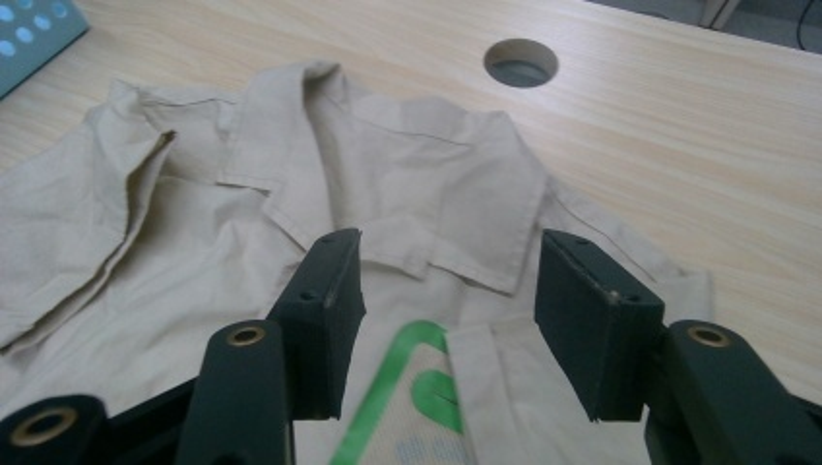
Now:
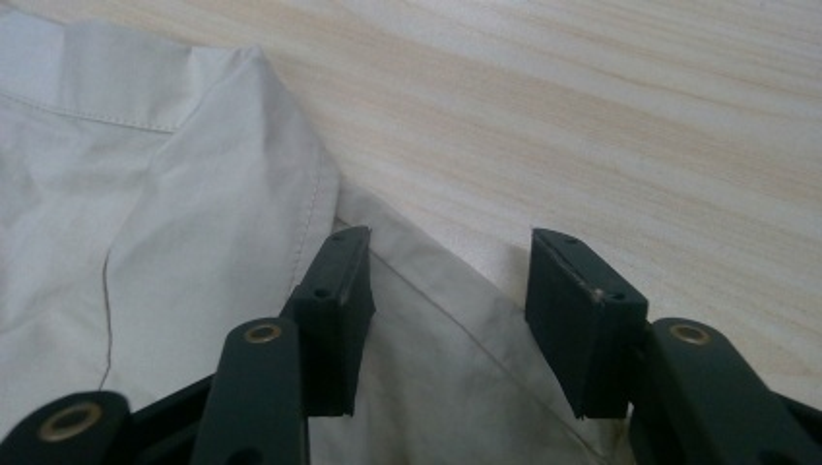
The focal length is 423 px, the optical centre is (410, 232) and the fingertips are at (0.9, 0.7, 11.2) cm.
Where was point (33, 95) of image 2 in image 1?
[390, 126]
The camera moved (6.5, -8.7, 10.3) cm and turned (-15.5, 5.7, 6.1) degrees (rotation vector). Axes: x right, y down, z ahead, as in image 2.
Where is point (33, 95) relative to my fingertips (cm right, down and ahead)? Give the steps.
Same point in image 1: (390, 126)
Lens distortion: small
With the camera's turn undone = (390, 126) rotated by (15.5, -5.7, -6.1) degrees = (323, -4)
Parallax in x = 323 - 33 = 290 px
Pixels from centre = 323 - 410 = -87 px
Depth = (focal length × move right - pixels from centre × move ahead) / parallax = (423 × 6.5 - (-87) × 10.3) / 290 = (2749.5 - (-896.1)) / 290 = 3645.6 / 290 = 12.6 cm
Right of the camera = (x - centre x) × depth / focal length = (33 - 410) × 12.6 / 423 = -11.2 cm
Down from the camera = (y - centre y) × depth / focal length = (95 - 232) × 12.6 / 423 = -4.1 cm
From the fingertips = (right, down, depth) - fingertips = (-11.2, -4.1, 12.6) - (0.9, 0.7, 11.2) = (-12.1, -4.8, 1.4) cm
Is that point where the fingertips would close? no
